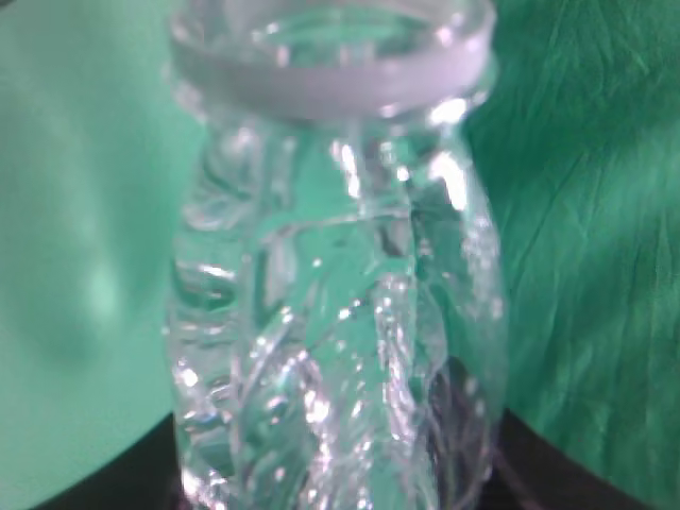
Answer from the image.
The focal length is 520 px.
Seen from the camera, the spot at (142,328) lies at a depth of 8 in.
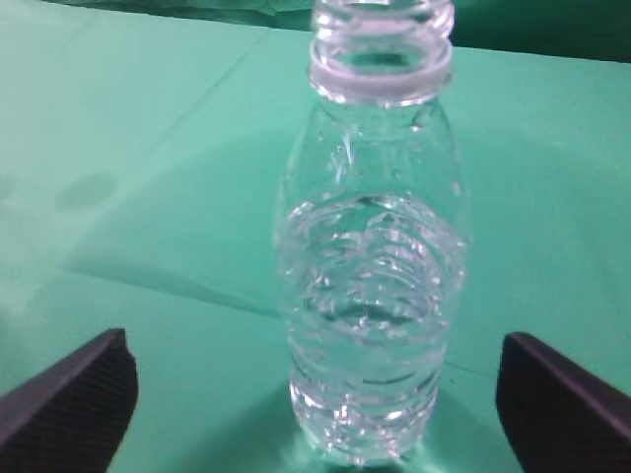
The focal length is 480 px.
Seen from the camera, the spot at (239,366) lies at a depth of 9 in.
